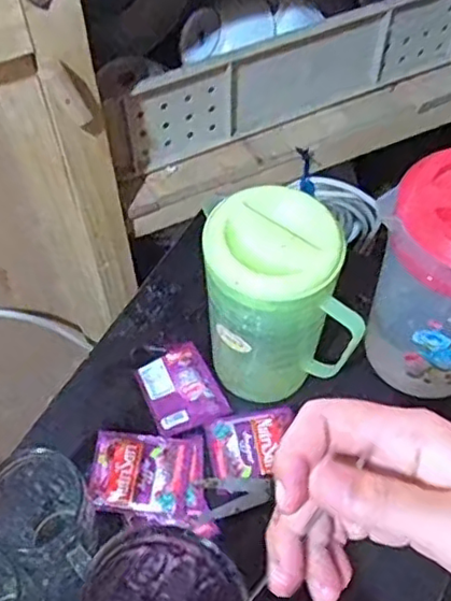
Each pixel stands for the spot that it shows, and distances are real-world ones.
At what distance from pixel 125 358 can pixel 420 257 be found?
1.057 feet

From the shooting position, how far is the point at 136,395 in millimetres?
667

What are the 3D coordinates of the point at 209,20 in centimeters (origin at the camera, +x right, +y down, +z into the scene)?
(-2.0, -34.8, 84.0)

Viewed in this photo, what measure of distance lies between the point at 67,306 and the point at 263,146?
0.35 m

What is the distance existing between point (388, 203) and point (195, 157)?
15.72 inches

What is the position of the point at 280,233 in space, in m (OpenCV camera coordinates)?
(0.043, -0.052, 0.525)

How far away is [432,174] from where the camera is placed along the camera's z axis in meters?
0.52

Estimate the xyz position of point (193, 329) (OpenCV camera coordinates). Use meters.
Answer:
(-0.033, 0.030, 0.686)

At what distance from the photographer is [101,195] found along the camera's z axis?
2.588ft

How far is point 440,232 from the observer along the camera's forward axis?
485 millimetres

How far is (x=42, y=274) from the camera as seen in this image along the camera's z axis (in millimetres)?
881

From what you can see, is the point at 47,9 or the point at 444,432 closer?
the point at 444,432

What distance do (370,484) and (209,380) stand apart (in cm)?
43.6

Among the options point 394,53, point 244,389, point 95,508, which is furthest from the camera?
point 394,53

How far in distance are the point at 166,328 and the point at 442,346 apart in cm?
27.7

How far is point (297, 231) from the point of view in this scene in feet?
1.73

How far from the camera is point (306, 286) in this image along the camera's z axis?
1.661ft

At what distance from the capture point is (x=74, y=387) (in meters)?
0.67

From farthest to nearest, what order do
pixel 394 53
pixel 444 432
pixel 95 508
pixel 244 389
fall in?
1. pixel 394 53
2. pixel 244 389
3. pixel 95 508
4. pixel 444 432

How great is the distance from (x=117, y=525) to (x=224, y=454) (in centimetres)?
11.5

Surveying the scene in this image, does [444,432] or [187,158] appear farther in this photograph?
[187,158]

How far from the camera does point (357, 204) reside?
0.98 metres

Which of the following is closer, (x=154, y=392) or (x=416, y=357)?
(x=416, y=357)
